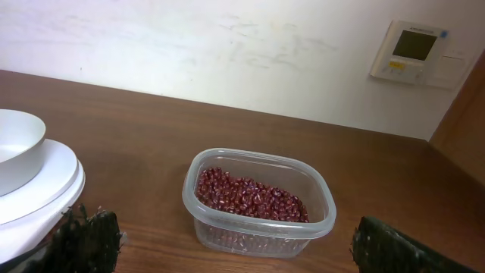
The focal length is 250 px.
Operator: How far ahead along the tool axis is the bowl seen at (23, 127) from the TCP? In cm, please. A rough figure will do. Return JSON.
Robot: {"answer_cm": 19}
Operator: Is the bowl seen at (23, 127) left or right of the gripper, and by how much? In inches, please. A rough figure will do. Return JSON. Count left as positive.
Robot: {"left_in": 10}
